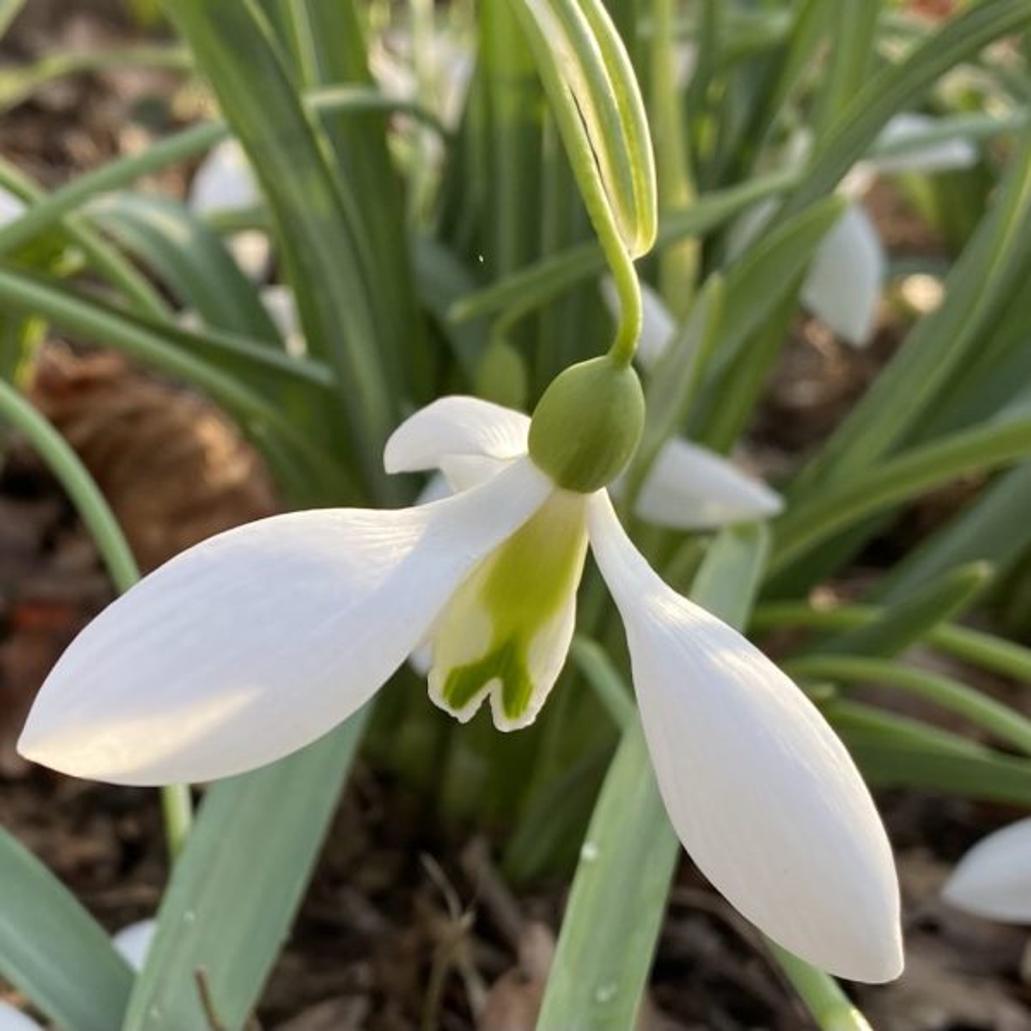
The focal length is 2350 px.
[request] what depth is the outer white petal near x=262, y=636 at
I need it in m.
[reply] 0.101 m
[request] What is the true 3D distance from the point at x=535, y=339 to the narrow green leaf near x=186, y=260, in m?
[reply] 0.028 m
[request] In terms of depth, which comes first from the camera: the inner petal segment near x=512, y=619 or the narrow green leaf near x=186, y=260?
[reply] the inner petal segment
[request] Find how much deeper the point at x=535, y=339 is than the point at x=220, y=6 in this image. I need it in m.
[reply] 0.039 m
